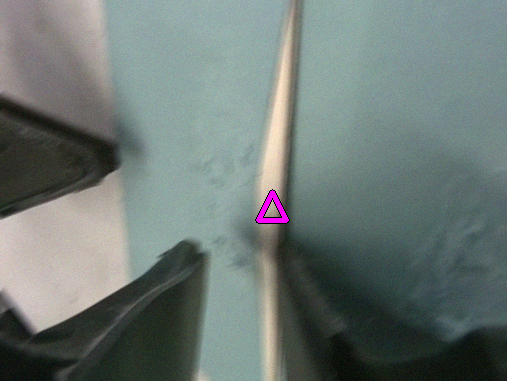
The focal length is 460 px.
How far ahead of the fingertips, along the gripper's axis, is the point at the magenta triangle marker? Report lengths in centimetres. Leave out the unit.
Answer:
1.0
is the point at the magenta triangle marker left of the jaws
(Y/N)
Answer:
N
